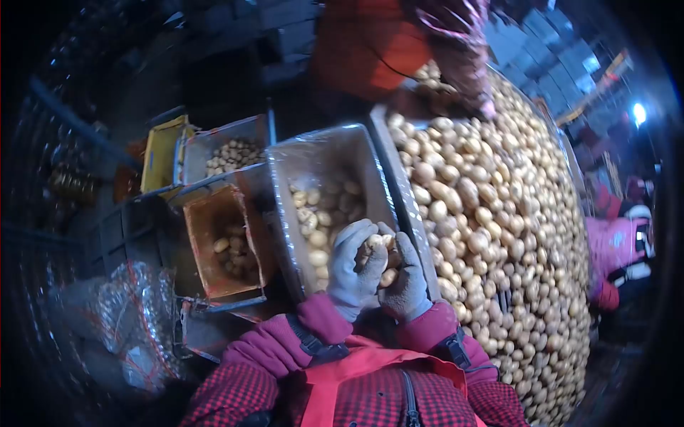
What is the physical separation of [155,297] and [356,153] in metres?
1.072

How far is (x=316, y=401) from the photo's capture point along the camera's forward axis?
0.149m

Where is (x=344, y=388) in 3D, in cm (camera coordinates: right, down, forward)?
(0.8, 17.3, 17.1)

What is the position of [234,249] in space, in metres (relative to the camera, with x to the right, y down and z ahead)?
(-0.429, 0.140, 0.846)

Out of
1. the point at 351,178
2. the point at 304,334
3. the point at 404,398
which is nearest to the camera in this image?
the point at 404,398

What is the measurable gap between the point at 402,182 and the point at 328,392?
40.3cm

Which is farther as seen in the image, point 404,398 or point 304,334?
point 304,334

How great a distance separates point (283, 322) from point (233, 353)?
0.328 ft

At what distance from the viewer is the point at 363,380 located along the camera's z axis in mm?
186

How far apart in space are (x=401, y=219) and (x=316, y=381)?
35.4 cm

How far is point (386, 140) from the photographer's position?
18.33 inches

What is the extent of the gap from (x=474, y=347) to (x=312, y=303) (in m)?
0.282

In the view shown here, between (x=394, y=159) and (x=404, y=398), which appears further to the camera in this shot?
(x=394, y=159)

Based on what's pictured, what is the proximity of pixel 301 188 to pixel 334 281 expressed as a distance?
422 mm

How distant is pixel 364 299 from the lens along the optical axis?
1.014 ft

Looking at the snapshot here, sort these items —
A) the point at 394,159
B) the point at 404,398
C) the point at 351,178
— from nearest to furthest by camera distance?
the point at 404,398
the point at 394,159
the point at 351,178

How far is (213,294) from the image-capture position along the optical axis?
0.502 metres

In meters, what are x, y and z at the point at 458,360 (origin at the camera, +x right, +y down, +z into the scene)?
(0.176, 0.208, 0.229)

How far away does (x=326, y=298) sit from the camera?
31.0 centimetres

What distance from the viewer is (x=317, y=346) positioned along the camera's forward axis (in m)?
0.298

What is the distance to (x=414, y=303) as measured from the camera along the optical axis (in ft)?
0.986

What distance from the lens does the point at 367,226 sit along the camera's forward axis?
33.2cm
